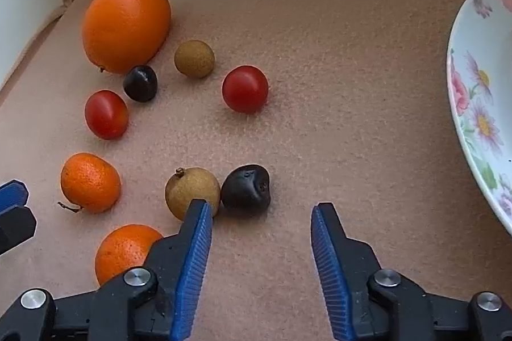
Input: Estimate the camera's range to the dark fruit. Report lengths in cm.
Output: ~15.2 cm.
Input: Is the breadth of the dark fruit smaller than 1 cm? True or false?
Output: False.
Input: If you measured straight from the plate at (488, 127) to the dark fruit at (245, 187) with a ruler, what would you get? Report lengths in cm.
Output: ~10.6 cm.
